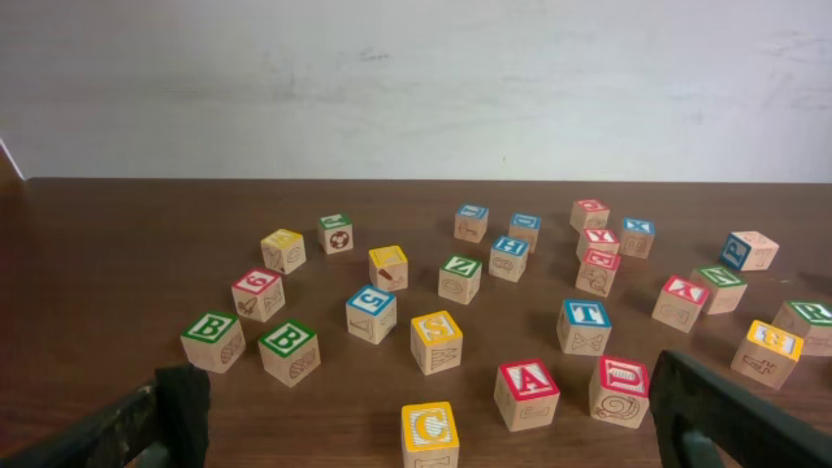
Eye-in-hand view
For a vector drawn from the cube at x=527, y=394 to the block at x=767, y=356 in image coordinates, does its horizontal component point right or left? right
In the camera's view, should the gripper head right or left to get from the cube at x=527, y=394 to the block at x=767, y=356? right
